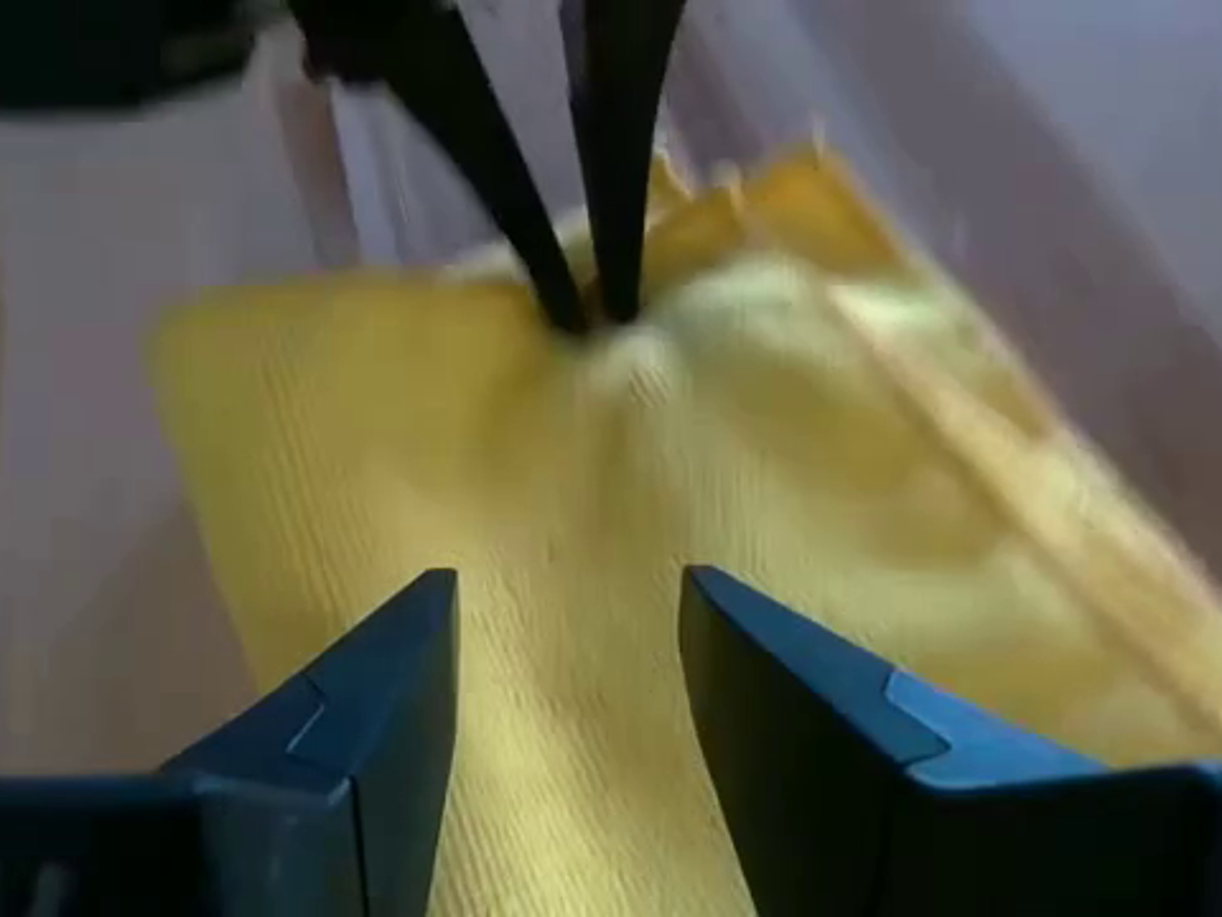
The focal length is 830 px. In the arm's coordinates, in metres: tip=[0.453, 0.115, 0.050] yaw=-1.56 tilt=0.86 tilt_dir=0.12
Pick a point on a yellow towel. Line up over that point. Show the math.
Yellow towel: at (805, 436)
Going straight down, the gripper lands at: (588, 691)
Offset right in the image ≈ 0.048 m
Offset up in the image ≈ 0.050 m
Image right, in the arm's axes = (cos(yaw), sin(yaw)) = (cos(-1.56), sin(-1.56)) = (0.011, -1.000)
Image up, in the arm's axes = (-sin(yaw), cos(yaw)) = (1.000, 0.011)
Move = offset right × image right + offset up × image up = 0.048 × (0.011, -1.000) + 0.050 × (1.000, 0.011) = (0.051, -0.047) m
New position = tip + move = (0.453, 0.115) + (0.051, -0.047) = (0.504, 0.068) m
Length of the move = √(0.051² + (-0.047)²) = 0.069 m
Lined up to begin with (within 0.02 m)? 0.069 ≥ 0.02, so no
